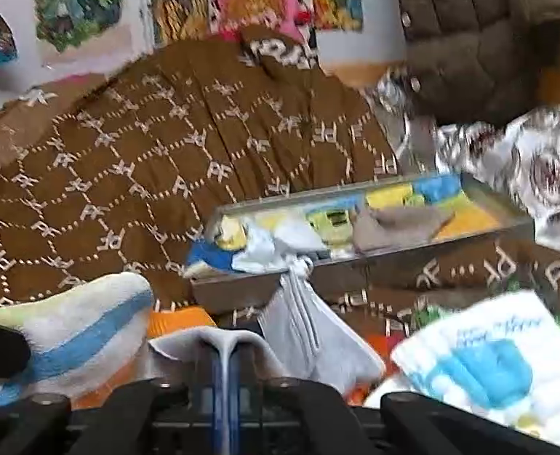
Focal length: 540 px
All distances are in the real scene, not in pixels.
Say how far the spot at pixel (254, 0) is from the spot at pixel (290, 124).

21.4 in

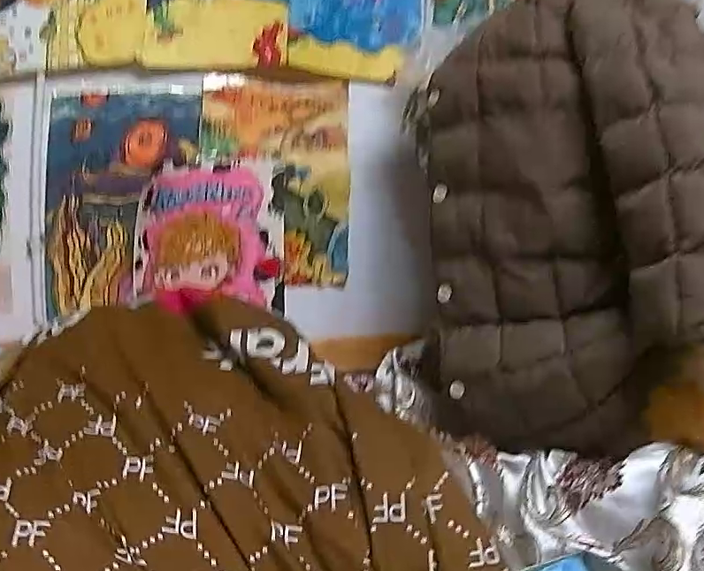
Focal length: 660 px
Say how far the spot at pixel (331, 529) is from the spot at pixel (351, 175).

28.0 in

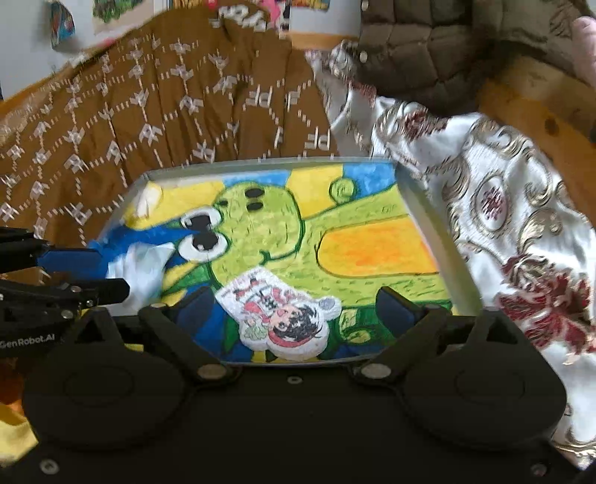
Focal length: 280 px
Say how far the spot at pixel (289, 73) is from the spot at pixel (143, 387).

14.5 in

